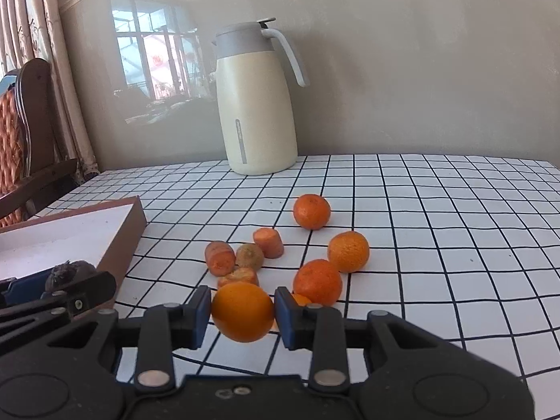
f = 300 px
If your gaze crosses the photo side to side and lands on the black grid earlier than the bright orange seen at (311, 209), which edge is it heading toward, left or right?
left
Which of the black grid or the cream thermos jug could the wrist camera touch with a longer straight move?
the cream thermos jug
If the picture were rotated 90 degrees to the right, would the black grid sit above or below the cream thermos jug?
below
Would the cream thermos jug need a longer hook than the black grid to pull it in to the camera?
yes
